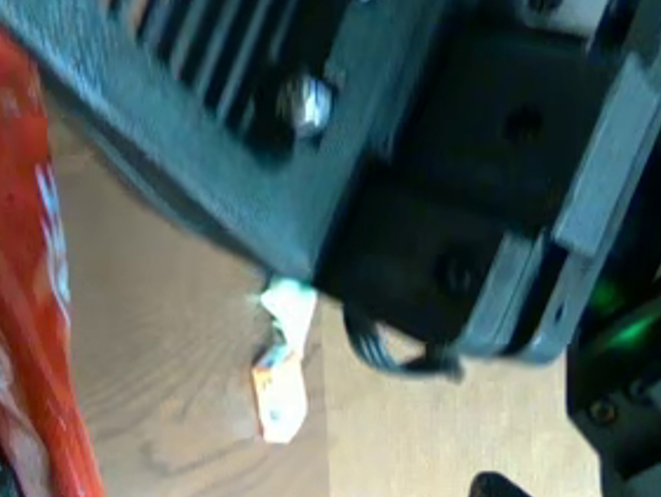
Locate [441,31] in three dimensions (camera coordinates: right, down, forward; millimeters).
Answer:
(16, -32, 117)

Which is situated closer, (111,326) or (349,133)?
(349,133)

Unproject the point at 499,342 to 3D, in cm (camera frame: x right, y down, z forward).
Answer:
(2.3, 1.3, 10.7)

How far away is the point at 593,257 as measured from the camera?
11.8 centimetres

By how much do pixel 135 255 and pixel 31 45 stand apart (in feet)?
1.38

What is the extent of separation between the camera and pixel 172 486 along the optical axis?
52.9 cm

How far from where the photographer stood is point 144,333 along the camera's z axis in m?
0.50

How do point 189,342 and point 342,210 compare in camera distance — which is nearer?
point 342,210

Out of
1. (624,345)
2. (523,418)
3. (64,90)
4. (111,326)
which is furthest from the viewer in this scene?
(523,418)

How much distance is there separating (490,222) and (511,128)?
1.7 cm

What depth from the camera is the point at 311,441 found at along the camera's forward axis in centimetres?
80.1

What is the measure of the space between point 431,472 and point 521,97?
0.74 metres

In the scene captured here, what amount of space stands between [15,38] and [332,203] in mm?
49

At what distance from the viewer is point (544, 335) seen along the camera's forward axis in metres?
0.11

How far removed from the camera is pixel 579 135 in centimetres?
10.9

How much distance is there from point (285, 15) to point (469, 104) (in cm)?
3.0

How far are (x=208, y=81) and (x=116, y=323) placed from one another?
0.39 m

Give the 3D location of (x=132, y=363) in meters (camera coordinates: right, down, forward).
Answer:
(-0.129, 0.075, 0.485)

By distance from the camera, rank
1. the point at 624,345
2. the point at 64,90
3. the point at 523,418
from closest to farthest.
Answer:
the point at 64,90, the point at 624,345, the point at 523,418

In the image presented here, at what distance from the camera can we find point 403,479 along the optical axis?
2.654 feet

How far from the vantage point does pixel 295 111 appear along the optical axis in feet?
0.35

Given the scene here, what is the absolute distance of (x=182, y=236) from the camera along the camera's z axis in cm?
55.4

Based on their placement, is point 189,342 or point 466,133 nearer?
point 466,133
